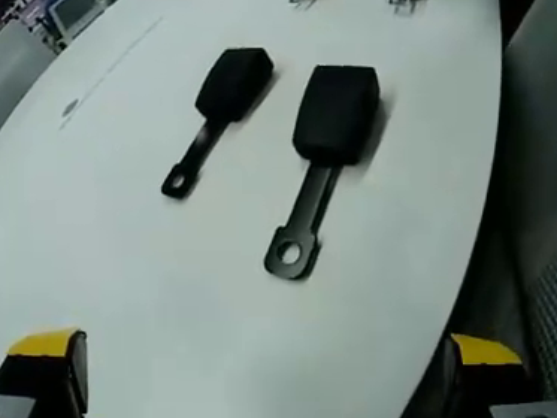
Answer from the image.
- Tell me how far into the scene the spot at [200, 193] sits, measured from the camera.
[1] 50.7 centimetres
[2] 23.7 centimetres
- [2] 23.7 centimetres
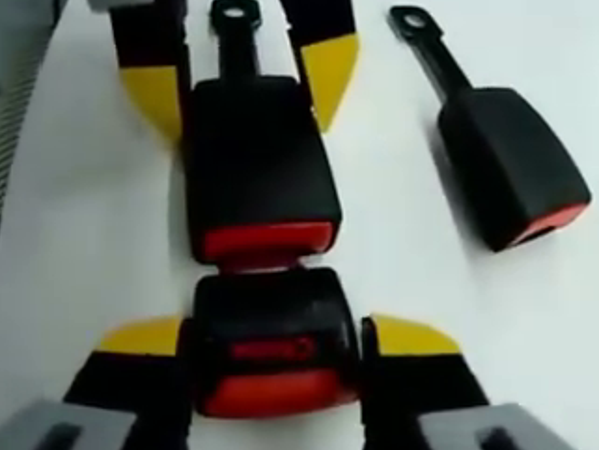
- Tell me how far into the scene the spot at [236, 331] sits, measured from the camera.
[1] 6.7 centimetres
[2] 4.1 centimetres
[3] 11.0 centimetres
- [3] 11.0 centimetres
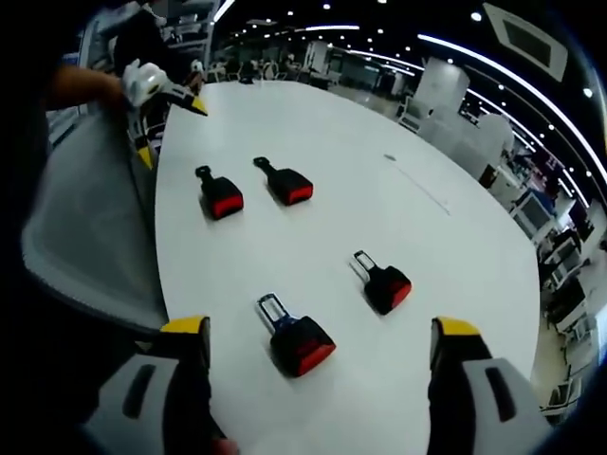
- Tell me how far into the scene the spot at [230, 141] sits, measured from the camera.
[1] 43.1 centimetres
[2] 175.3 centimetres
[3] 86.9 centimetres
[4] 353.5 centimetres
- [1] 43.1 centimetres
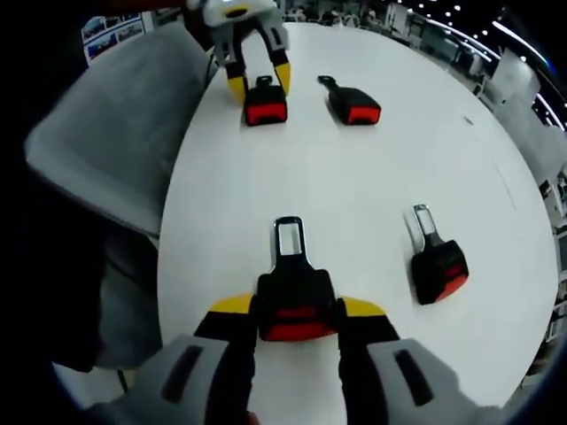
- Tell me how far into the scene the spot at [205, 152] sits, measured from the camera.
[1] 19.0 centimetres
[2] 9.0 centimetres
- [1] 19.0 centimetres
